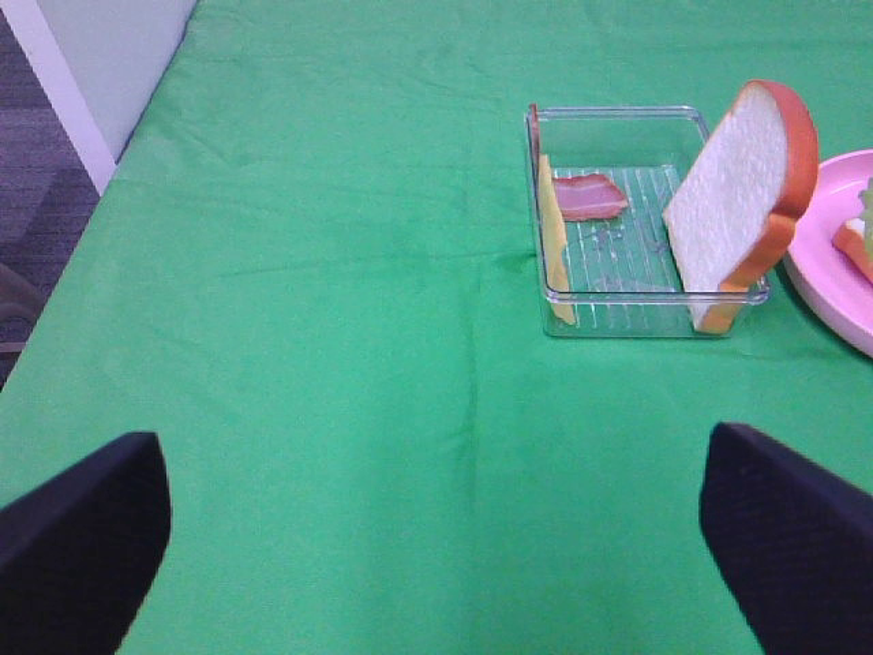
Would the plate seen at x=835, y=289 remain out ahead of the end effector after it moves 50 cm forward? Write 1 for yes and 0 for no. 0
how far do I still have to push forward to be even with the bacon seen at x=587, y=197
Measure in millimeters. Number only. 407
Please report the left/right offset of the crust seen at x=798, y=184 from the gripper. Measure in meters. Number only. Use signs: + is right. +0.194
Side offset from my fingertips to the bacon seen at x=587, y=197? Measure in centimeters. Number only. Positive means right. +12.3
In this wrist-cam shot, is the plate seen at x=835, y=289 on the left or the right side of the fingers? right
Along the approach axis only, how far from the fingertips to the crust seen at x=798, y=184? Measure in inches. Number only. 9.8
